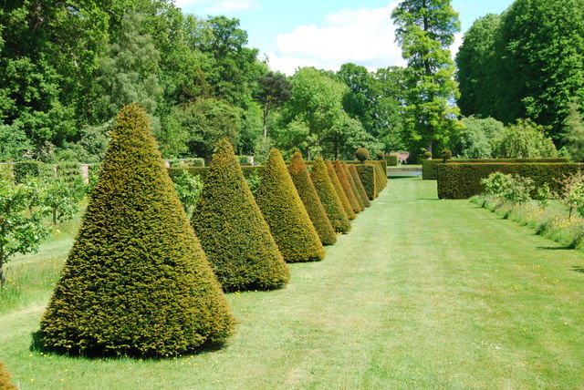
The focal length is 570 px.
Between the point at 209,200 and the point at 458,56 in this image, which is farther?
the point at 458,56

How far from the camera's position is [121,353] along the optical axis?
6422 millimetres

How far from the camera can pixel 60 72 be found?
36094 mm

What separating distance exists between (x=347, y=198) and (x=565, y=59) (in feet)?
116

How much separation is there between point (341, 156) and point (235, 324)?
2276 inches

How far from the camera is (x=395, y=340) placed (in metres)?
7.06

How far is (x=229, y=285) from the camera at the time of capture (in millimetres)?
9711

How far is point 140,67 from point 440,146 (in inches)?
1157

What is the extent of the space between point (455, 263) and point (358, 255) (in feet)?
7.90

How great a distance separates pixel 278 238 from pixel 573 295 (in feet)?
19.3

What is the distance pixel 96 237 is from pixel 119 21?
37.2 metres

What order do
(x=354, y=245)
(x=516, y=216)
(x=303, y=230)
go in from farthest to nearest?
1. (x=516, y=216)
2. (x=354, y=245)
3. (x=303, y=230)

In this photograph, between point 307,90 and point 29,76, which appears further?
point 307,90

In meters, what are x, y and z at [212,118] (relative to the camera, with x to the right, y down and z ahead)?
(-8.10, -7.82, 57.38)

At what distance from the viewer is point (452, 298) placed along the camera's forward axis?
9.33 meters

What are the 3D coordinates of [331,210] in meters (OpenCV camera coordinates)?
(1.19, 0.45, 16.98)

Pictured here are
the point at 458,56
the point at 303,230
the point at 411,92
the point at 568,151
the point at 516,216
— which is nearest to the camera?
the point at 303,230

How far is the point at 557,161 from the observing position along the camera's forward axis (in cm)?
3438

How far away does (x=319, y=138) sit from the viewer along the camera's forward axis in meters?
64.1

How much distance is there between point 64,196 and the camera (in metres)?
17.6

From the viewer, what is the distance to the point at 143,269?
250 inches

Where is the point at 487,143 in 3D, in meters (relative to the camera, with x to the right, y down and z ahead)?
(18.56, -4.89, 53.62)

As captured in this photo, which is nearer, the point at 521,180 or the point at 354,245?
the point at 354,245
